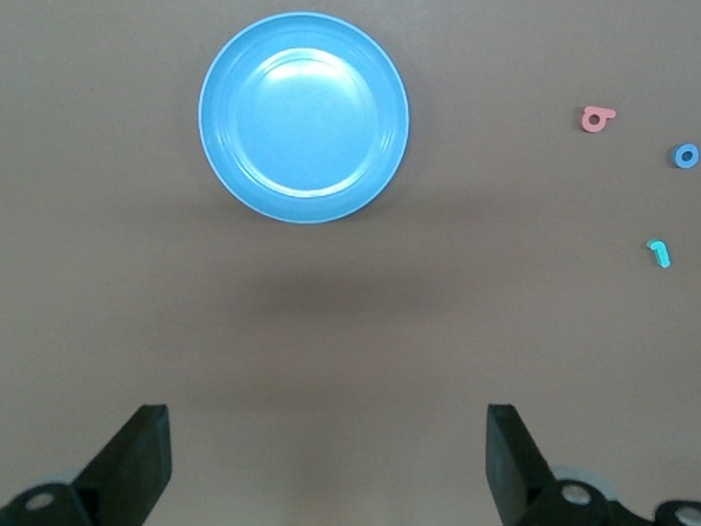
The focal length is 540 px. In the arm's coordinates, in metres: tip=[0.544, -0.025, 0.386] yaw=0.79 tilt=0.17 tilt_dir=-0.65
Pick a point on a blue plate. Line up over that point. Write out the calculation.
Blue plate: at (301, 99)
Going straight down, the gripper lands at: (344, 178)
Gap right in the image ~ -0.039 m
Gap up in the image ~ 0.078 m
Image right, in the arm's axes = (cos(yaw), sin(yaw)) = (cos(0.79), sin(0.79)) = (0.704, 0.710)
Image up, in the arm's axes = (-sin(yaw), cos(yaw)) = (-0.710, 0.704)
Move = gap right * image right + gap up * image up = -0.039 * (0.704, 0.710) + 0.078 * (-0.710, 0.704) = (-0.083, 0.027) m
Goal = tip + move = (0.544, -0.025) + (-0.083, 0.027) = (0.461, 0.002) m
Distance to move = sqrt((-0.083)**2 + 0.027**2) = 0.087 m
Lined up already (within 0.02 m)? 0.087 >= 0.02, so no
